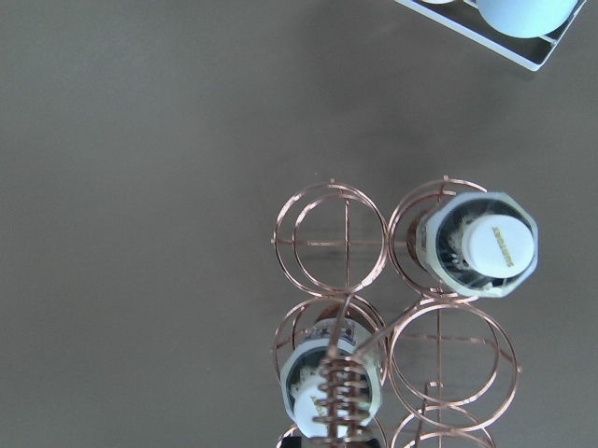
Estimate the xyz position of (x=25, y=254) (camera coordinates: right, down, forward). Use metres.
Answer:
(-0.360, 0.037, 0.571)

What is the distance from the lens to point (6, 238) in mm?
577

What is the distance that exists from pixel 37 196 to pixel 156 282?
0.200 metres

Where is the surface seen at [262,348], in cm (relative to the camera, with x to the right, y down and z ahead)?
(-4.3, 14.2, 50.3)

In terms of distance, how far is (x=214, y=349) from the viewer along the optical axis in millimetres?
516

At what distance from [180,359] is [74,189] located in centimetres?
25.2

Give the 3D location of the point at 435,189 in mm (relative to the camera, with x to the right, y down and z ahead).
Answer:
(141, -39, 451)

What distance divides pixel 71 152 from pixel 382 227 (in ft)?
1.301

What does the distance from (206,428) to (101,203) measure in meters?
0.305

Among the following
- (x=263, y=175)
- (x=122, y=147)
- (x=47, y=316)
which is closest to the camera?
(x=263, y=175)

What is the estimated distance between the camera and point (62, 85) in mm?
546

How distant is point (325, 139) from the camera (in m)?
0.474

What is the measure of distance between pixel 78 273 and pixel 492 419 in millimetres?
511

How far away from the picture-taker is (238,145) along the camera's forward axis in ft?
1.630

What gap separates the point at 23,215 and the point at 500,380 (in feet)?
1.990

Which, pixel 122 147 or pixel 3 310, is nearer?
pixel 122 147

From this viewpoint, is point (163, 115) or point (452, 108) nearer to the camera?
point (452, 108)

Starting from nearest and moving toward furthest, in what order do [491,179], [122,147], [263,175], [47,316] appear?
[491,179] < [263,175] < [122,147] < [47,316]

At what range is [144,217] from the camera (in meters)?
0.529

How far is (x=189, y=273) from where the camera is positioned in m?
0.519

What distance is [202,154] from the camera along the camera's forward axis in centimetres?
50.8

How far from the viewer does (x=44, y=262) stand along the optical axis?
0.565m

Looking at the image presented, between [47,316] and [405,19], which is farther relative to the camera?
[47,316]
